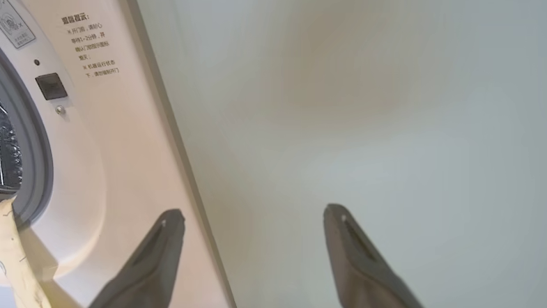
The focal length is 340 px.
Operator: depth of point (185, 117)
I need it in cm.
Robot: Around 27.8 cm.
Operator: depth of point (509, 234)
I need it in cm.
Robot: Around 32.8 cm.
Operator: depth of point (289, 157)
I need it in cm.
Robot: Around 29.4 cm.
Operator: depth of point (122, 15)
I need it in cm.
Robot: Around 23.8 cm.
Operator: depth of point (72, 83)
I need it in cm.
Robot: Around 28.3 cm.
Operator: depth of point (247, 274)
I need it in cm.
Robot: Around 37.7 cm.
